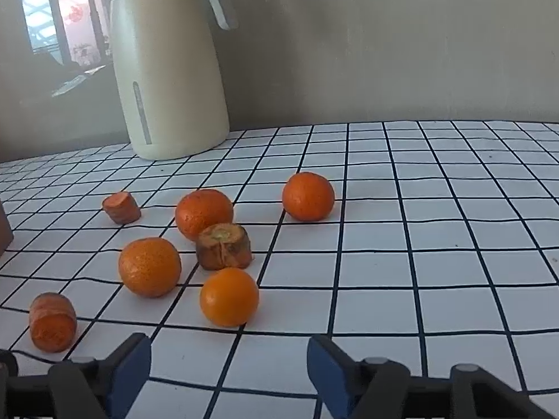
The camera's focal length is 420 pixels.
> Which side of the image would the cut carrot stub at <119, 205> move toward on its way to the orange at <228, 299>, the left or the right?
Right.
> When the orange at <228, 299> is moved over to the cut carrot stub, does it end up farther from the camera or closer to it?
Farther.
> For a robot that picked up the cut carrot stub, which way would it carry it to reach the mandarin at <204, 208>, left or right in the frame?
Right.
